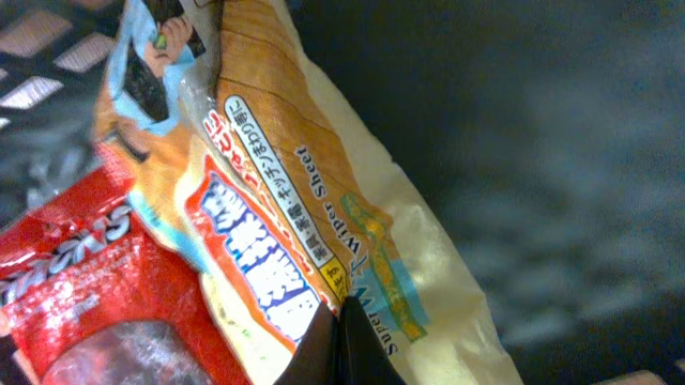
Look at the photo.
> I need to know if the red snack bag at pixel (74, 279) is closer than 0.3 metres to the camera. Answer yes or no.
Yes
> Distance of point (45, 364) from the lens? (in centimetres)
16.8
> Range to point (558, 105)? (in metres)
0.154
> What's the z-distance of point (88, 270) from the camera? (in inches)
6.5
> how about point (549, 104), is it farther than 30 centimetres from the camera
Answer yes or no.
No
